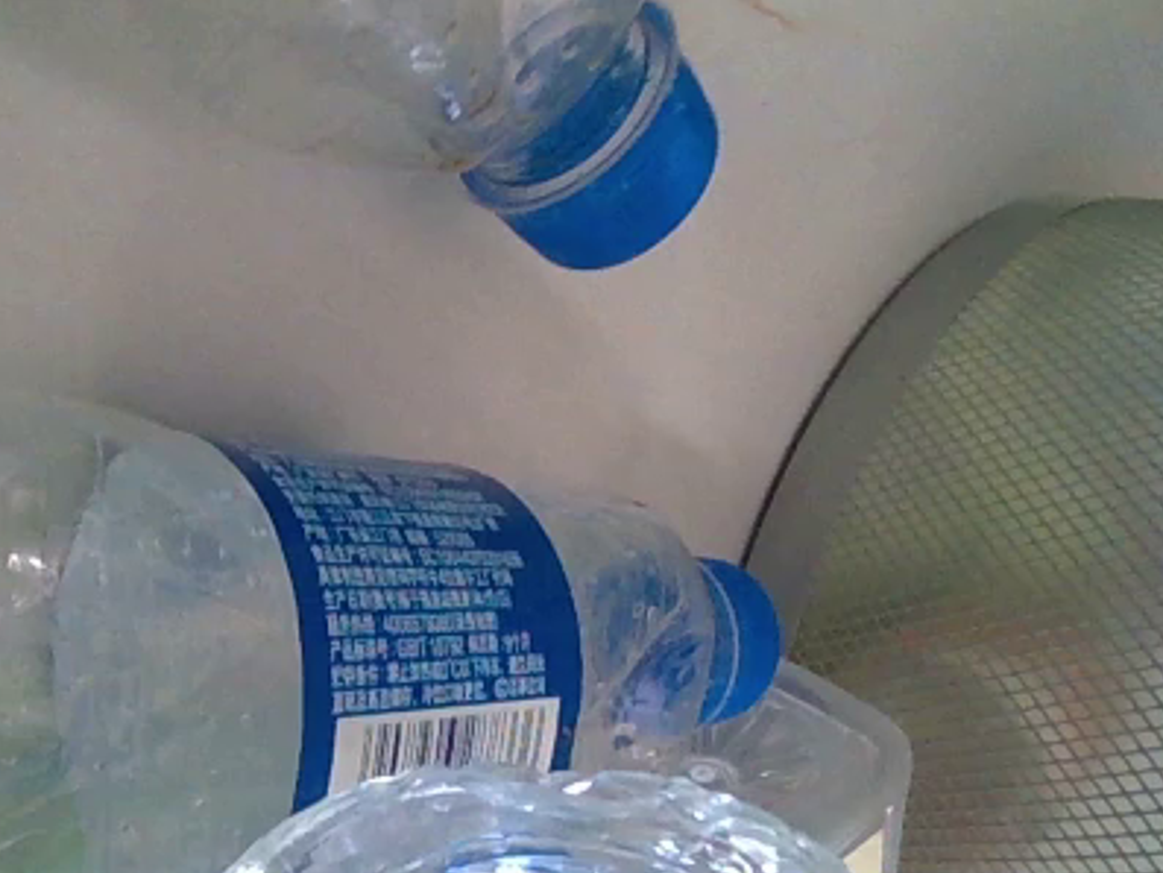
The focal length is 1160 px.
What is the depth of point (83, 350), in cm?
14.2
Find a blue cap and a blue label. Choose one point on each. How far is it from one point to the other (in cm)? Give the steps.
Blue cap: pixel (745, 657), depth ≈ 19.2 cm
Blue label: pixel (440, 628), depth ≈ 12.3 cm
Difference in the image plane ≈ 4.9 cm
Depth difference = 19.2 − 12.3 = 6.9 cm
Total distance = √(difference in the image plane² + depth difference²) = √(4.9² + 6.9²) = 8.5 cm
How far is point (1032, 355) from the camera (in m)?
0.225
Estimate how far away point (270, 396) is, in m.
0.161
